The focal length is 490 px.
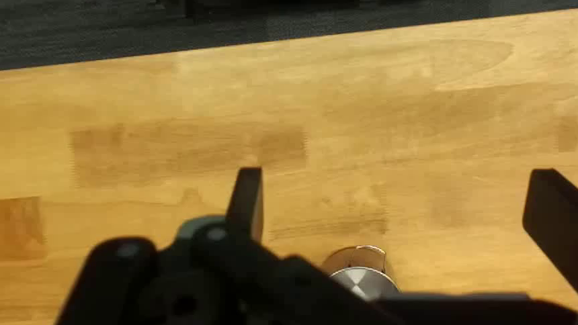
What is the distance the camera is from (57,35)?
1.410 m

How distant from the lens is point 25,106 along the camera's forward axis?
57.8cm

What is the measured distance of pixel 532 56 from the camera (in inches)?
19.78

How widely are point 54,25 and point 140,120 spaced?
1.038m

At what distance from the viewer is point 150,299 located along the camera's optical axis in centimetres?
10.8

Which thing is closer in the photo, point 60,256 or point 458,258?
point 458,258

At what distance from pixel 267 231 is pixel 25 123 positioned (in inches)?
12.13

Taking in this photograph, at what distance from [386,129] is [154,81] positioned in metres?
0.263

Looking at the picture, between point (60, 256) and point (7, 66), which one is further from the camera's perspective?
point (7, 66)

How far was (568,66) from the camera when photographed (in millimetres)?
501

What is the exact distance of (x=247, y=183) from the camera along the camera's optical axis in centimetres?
14.4

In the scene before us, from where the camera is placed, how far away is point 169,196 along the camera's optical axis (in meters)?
0.574

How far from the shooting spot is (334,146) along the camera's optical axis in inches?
21.34

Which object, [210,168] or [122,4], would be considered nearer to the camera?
[210,168]

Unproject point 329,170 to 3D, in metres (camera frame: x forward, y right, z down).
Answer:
(0.547, 0.045, 0.008)

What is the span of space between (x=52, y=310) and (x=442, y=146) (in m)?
0.503

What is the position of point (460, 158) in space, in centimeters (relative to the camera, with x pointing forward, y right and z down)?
(52.9, 18.6, -0.4)

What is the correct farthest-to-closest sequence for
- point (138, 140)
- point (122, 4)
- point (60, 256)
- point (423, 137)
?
point (122, 4) > point (60, 256) > point (138, 140) > point (423, 137)

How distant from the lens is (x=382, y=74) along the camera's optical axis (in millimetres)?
523

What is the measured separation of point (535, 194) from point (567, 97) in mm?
419

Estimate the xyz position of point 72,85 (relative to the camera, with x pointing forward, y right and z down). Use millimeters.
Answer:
(566, -246, -88)

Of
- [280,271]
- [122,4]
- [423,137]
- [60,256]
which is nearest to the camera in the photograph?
[280,271]

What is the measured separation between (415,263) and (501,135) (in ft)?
0.557
